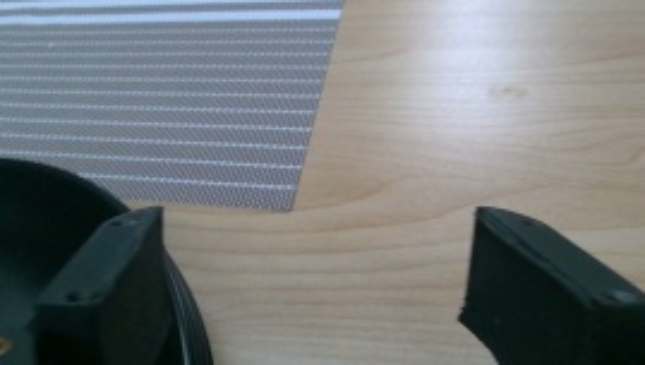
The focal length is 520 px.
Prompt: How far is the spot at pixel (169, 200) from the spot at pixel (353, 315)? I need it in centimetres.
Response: 9.9 centimetres

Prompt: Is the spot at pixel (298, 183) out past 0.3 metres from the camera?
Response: no

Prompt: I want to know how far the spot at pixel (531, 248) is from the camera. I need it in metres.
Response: 0.087 metres

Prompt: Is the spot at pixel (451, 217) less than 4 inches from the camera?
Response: no

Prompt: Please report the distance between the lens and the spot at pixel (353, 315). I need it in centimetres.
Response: 18.1 centimetres

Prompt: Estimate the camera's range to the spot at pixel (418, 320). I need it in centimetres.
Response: 17.8 centimetres

